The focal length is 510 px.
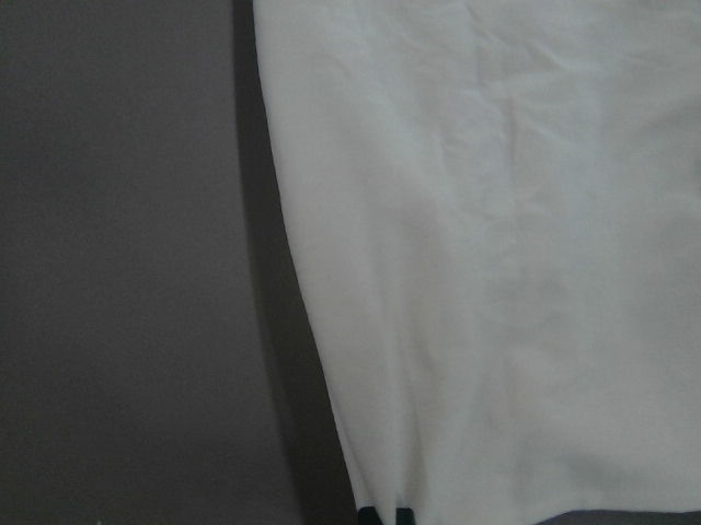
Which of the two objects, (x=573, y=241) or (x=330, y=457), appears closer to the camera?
(x=330, y=457)

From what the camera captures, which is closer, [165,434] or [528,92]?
[165,434]

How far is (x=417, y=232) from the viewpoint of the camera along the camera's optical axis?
17.8 cm

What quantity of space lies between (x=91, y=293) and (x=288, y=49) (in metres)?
0.106

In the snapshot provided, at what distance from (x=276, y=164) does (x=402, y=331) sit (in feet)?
0.236

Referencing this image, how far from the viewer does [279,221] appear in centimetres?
17.6

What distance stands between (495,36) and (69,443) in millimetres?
209

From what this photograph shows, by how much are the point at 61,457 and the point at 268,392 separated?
64mm

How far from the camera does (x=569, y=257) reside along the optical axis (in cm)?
19.3

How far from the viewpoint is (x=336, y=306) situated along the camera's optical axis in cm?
16.8

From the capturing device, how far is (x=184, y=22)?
7.15 inches

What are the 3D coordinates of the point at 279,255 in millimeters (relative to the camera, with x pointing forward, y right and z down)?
(174, -24, -4)

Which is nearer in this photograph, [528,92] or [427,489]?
[427,489]

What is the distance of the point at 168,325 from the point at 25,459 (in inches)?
2.19

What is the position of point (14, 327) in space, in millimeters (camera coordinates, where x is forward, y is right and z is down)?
(156, -103, 19)

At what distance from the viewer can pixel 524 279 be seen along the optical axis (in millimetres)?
187

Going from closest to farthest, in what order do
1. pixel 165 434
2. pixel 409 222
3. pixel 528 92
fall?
pixel 165 434 < pixel 409 222 < pixel 528 92

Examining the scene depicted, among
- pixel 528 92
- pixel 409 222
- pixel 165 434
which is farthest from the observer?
pixel 528 92

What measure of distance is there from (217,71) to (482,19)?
10.6cm

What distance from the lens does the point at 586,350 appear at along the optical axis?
19.0 cm

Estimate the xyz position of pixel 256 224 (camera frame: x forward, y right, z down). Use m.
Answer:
(0.175, -0.032, -0.014)

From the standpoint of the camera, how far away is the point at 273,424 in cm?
16.5

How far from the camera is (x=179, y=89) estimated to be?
17.7 centimetres
